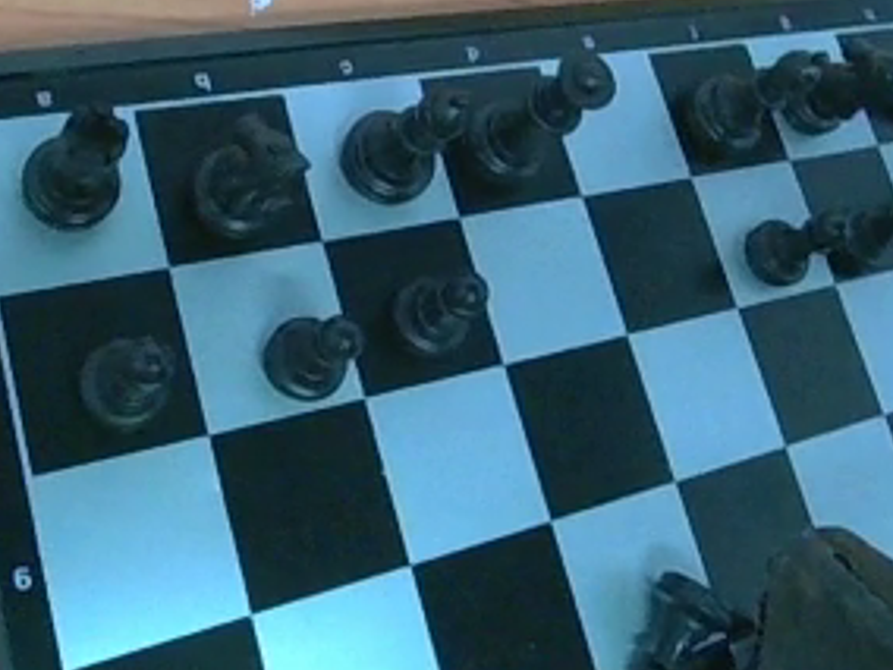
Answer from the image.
Side to side, the width of the black pawn located at (391, 149) is about 1.7 centimetres.
The Euclidean distance from the board located at (322, 636) to the black pawn located at (391, 149) measures 9.2 centimetres.
At full length, the black pawn located at (391, 149) measures close to 2.4 centimetres.
